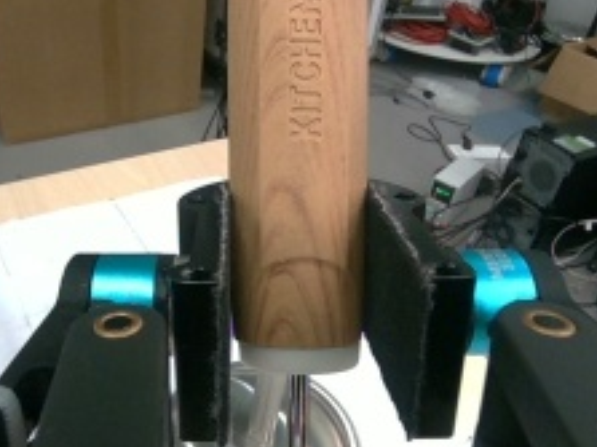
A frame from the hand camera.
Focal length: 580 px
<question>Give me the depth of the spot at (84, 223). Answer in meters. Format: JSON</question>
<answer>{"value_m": 0.578}</answer>
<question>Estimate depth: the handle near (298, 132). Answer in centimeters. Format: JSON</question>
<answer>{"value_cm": 9.6}</answer>
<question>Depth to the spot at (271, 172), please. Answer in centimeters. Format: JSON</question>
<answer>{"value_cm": 9.6}</answer>
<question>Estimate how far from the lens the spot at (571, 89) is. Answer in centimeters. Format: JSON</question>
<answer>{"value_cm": 240.9}</answer>
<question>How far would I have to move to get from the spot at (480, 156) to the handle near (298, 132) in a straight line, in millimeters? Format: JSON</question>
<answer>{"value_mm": 2116}</answer>
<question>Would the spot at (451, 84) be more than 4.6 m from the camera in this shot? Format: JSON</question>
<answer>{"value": false}</answer>
